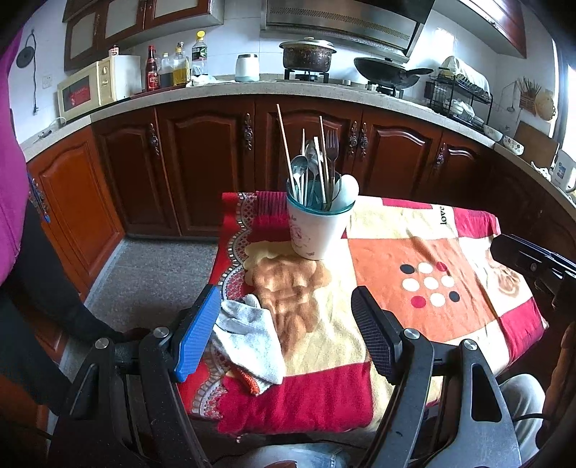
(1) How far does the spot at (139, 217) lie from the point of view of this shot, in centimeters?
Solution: about 101.5 cm
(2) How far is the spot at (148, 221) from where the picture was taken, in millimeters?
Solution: about 1029 mm
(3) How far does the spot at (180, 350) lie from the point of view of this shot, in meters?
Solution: about 0.067 m
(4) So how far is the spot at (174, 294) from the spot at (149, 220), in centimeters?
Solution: about 42.4 cm
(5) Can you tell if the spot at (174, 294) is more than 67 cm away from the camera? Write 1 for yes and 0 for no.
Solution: 1
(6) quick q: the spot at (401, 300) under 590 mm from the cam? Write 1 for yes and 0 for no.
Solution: 1
